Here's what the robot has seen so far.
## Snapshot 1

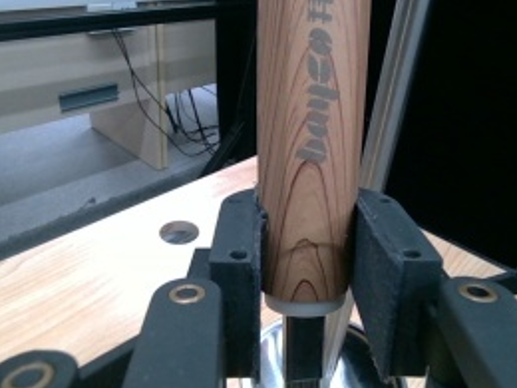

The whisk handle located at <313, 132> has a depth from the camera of 0.091 m.
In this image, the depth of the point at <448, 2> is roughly 1.086 m.
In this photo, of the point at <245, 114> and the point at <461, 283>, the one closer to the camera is the point at <461, 283>.
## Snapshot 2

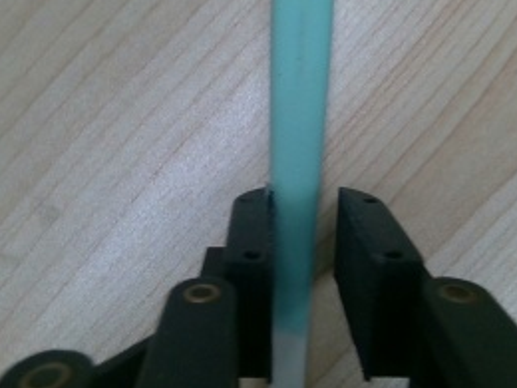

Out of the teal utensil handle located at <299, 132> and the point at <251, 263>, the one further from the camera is the teal utensil handle located at <299, 132>.
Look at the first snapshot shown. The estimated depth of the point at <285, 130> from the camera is 0.092 m.
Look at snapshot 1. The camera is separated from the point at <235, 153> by 1.590 m.
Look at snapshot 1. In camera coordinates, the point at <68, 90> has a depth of 1.404 m.
